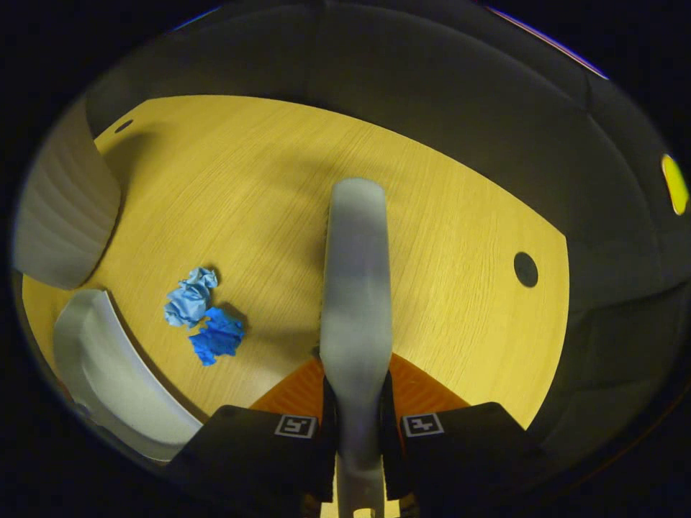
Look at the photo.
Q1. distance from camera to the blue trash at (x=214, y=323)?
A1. About 15.0 cm

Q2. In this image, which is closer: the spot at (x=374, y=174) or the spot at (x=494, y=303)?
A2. The spot at (x=494, y=303)

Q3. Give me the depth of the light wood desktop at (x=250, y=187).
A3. About 21.1 cm

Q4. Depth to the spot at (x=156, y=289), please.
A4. About 15.7 cm

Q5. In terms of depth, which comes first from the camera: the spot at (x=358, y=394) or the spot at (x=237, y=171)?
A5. The spot at (x=358, y=394)

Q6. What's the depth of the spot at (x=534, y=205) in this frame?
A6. About 26.6 cm

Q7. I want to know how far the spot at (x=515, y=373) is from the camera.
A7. About 17.0 cm

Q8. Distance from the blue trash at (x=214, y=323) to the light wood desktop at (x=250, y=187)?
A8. About 15.1 cm

